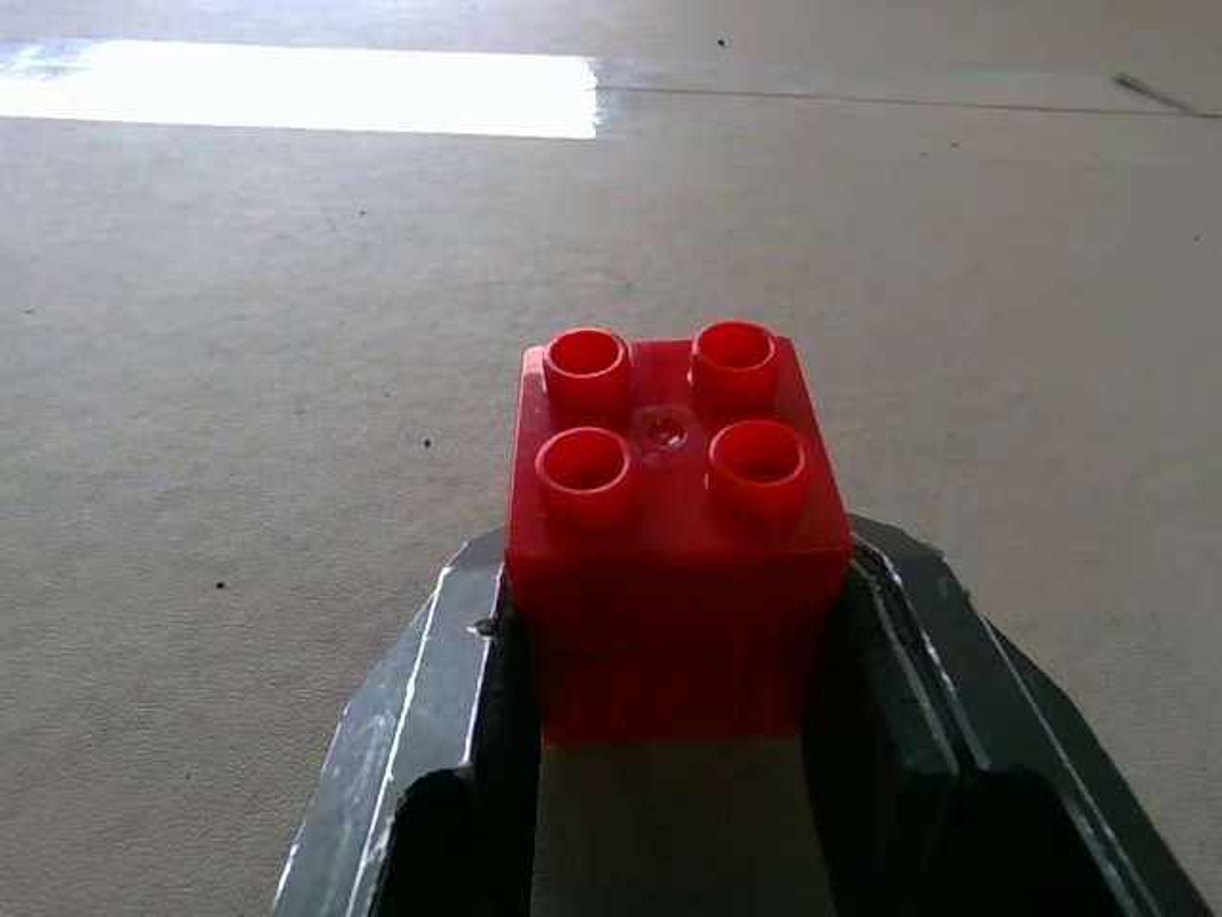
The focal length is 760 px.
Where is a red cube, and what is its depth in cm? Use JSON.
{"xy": [680, 539], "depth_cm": 6.7}
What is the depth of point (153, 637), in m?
0.096
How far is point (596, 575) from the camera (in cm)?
6.8
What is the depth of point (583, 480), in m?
0.072
